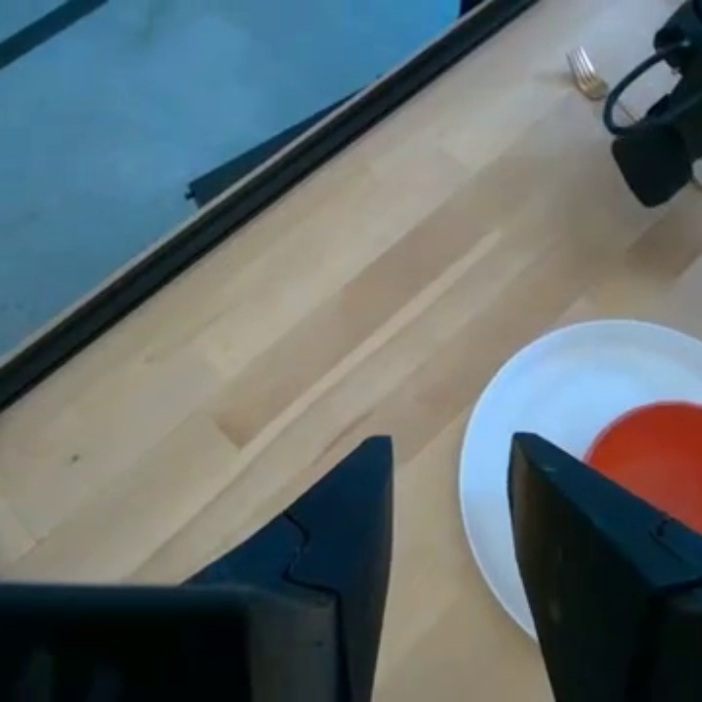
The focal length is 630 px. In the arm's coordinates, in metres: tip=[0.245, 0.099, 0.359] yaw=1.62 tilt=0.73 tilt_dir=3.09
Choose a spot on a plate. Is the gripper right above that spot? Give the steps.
Plate: pixel (605, 367)
Where the gripper would land: (351, 572)
Error right in the image ≈ 0.201 m
Error up in the image ≈ 0.155 m
Image right, in the arm's axes = (cos(yaw), sin(yaw)) = (cos(1.62), sin(1.62)) = (-0.049, 0.999)
Image up, in the arm's axes = (-sin(yaw), cos(yaw)) = (-0.999, -0.049)
Move = error right · image right + error up · image up = 0.201 · (-0.049, 0.999) + 0.155 · (-0.999, -0.049) = (-0.165, 0.193) m
New position = tip + move = (0.245, 0.099) + (-0.165, 0.193) = (0.080, 0.292) m
Length of the move = √((-0.165)² + 0.193²) = 0.254 m
Lined up (within 0.02 m)? 0.254 ≥ 0.02, so no
